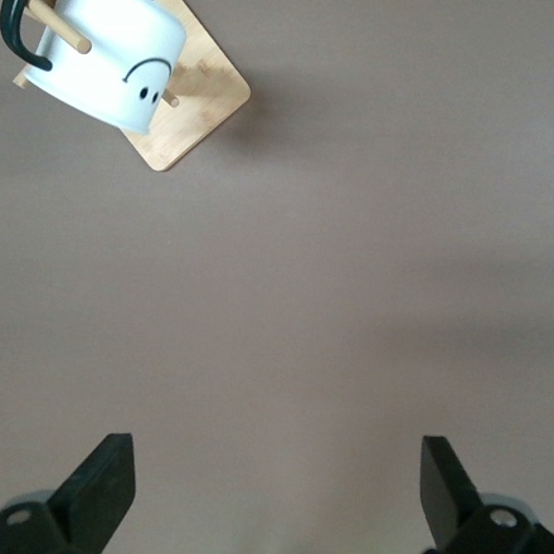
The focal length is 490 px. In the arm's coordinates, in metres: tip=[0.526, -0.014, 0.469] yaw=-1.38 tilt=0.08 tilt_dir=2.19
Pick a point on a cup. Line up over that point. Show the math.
Cup: pixel (116, 82)
Going straight down, the gripper lands at: (329, 280)
Gap right in the image ≈ -0.128 m
Gap up in the image ≈ 0.174 m
Image right, in the arm's axes = (cos(yaw), sin(yaw)) = (cos(-1.38), sin(-1.38)) = (0.190, -0.982)
Image up, in the arm's axes = (-sin(yaw), cos(yaw)) = (0.982, 0.190)
Move = gap right × image right + gap up × image up = -0.128 × (0.190, -0.982) + 0.174 × (0.982, 0.190) = (0.147, 0.159) m
Goal = tip + move = (0.526, -0.014) + (0.147, 0.159) = (0.673, 0.145) m
Length of the move = √(0.147² + 0.159²) = 0.217 m
Already lined up (within 0.02 m)? 0.217 ≥ 0.02, so no
